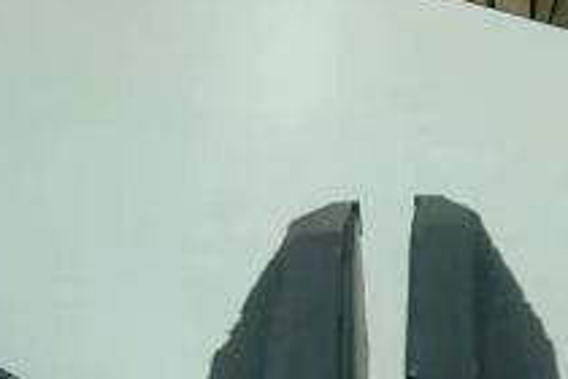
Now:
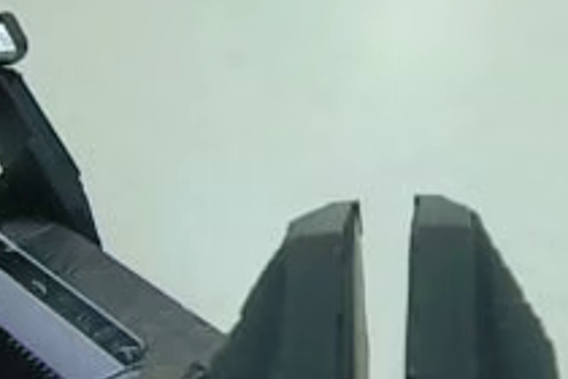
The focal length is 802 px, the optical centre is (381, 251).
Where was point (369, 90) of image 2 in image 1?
[214, 151]
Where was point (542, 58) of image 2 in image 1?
[376, 116]
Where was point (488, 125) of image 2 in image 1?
[325, 177]
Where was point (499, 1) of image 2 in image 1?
[337, 67]
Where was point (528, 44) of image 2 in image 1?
[364, 104]
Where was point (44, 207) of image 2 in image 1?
moved
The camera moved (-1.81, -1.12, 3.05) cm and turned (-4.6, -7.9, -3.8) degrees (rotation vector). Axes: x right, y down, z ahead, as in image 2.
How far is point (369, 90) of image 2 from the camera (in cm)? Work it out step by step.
In image 1: (214, 151)
Lens distortion: small
Without the rotation = (214, 151) rotated by (4.6, 7.9, 3.8) degrees = (334, 80)
Disparity in x = 334 - 369 = -35 px
Pixels from centre = 334 - 381 = -47 px
Depth = (focal length * move right - pixels from centre * move ahead) / disparity = (802 * (-1.81) - (-47) * 3.05) / (-35) = (-1451.62 - (-143.35)) / (-35) = -1308.27 / (-35) = 37.4 cm
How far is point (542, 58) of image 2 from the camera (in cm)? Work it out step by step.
In image 1: (376, 116)
Lens distortion: small
Without the rotation = (376, 116) rotated by (4.6, 7.9, 3.8) degrees = (499, 51)
Disparity in x = 499 - 542 = -43 px
Pixels from centre = 499 - 381 = 118 px
Depth = (focal length * move right - pixels from centre * move ahead) / disparity = (802 * (-1.81) - 118 * 3.05) / (-43) = (-1451.62 - 359.9) / (-43) = -1811.52 / (-43) = 42.1 cm
